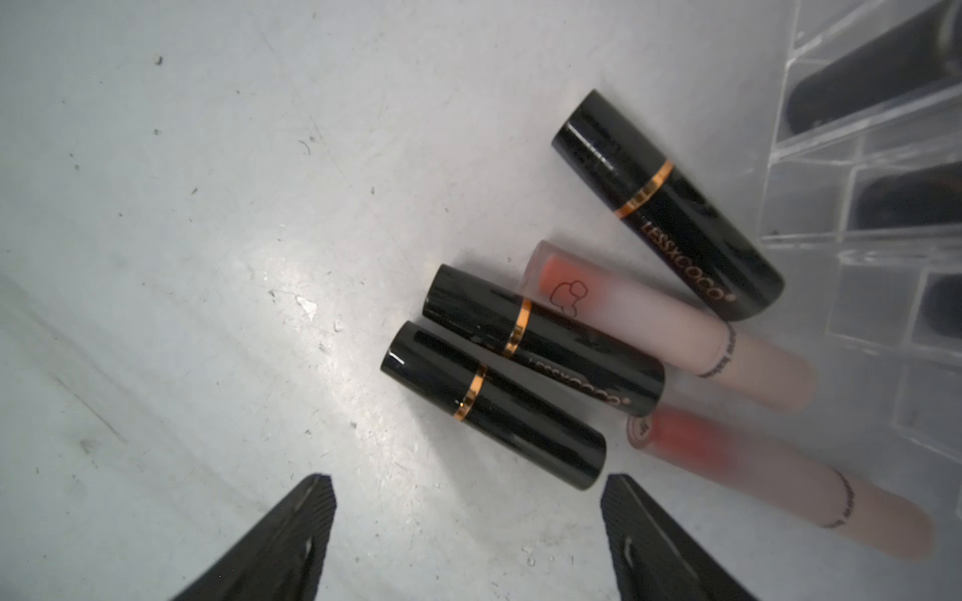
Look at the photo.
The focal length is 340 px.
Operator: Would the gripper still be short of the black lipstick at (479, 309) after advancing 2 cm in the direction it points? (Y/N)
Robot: Y
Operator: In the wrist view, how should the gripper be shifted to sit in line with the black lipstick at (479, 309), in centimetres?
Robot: 0.3 cm right; 3.8 cm up
